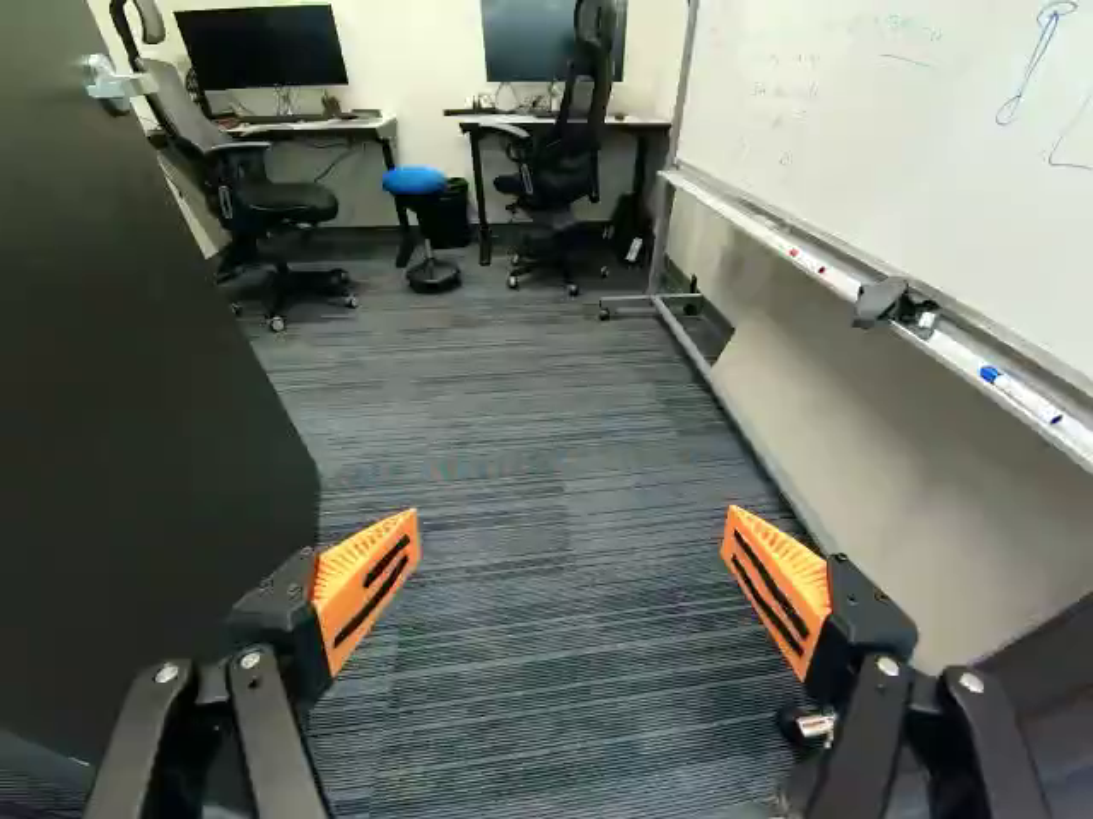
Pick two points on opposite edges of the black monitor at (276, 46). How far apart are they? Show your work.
Actual size ≈ 80.5 cm
Edges: (188, 50), (338, 44)
Apparent size = √((338 − 188)² + (50 − 44)²) = 150 px
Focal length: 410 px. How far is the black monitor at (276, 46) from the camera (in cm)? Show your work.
Distance = focal length × actual size ÷ apparent size = 410 × 80.5 ÷ 150 = 220.0 cm
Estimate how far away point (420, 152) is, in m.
2.733
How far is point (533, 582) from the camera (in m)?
1.044
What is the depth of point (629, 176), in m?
2.958
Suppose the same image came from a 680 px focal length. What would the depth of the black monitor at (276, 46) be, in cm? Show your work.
Distance = focal length × actual size ÷ apparent size = 680 × 80.5 ÷ 150 = 364.9 cm
